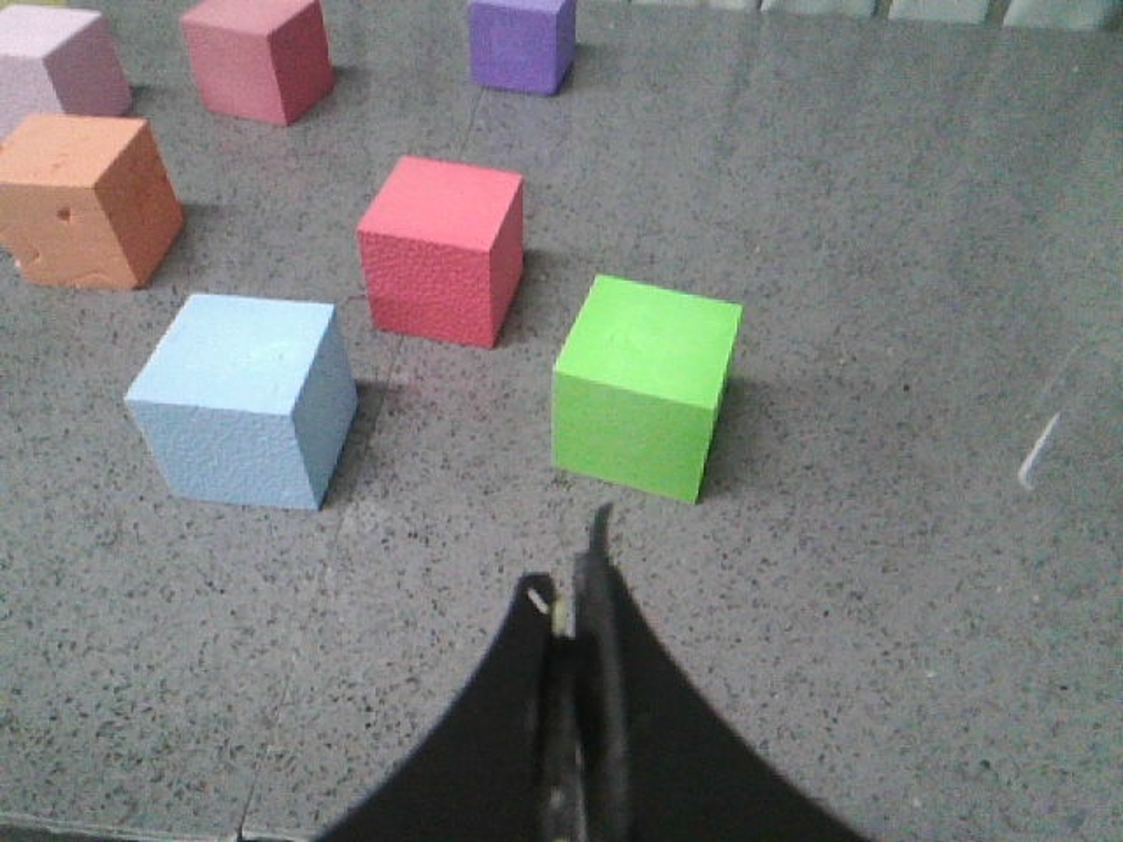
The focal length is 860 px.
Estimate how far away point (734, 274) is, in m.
0.452
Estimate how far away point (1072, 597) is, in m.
0.325
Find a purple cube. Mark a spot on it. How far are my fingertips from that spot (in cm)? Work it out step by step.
Where the fingertips would meet: at (578, 638), depth ≈ 11.7 cm
Purple cube: at (523, 39), depth ≈ 55.3 cm
Forward = object depth − fingertip depth = 55.3 − 11.7 = 43.6 cm
Right of the fingertips ≈ -2.4 cm
Down from the fingertips ≈ -26.2 cm
Distance = √(forward² + right² + down²) = √(43.6² + (-2.4)² + (-26.2)²) = 50.9 cm
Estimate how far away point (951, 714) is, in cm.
29.2
